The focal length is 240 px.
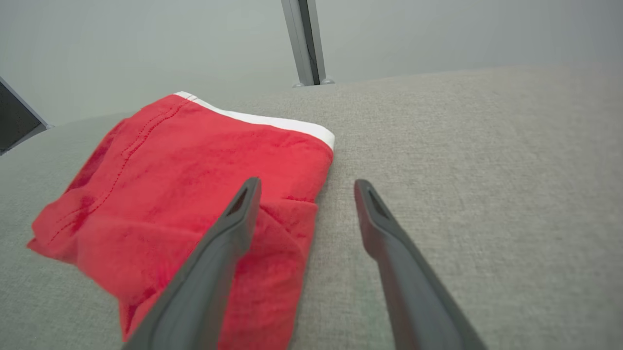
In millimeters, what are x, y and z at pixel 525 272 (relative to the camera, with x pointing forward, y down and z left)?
(116, 51, -110)

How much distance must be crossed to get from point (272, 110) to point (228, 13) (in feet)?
1.339

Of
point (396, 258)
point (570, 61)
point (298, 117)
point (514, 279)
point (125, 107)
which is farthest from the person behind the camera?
point (125, 107)

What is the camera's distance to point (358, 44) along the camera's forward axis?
55.8 cm

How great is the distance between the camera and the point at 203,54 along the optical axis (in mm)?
613

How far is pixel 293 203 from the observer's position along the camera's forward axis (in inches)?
5.10

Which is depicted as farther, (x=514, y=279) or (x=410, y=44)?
(x=410, y=44)

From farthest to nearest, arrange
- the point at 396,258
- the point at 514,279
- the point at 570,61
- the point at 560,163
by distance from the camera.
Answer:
the point at 570,61 → the point at 560,163 → the point at 514,279 → the point at 396,258

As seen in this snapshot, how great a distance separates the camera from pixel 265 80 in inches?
25.34

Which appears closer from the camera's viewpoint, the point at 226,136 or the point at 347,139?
the point at 226,136

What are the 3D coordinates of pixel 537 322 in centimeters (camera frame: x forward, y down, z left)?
(10.1, 6.8, -10.3)

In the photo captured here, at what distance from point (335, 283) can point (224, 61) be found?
0.650 meters

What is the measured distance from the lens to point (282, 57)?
598 mm

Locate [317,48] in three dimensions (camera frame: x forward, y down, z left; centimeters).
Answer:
(57.7, -30.3, -1.7)

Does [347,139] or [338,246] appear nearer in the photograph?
[338,246]

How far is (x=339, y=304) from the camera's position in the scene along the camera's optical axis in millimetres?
122

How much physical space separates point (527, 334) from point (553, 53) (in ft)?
2.236

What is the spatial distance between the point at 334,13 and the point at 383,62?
16.2 cm

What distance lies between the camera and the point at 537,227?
131mm

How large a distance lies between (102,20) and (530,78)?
0.883m

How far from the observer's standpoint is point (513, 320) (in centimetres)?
10.4

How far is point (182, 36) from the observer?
0.587 metres

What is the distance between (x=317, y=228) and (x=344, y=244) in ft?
0.068
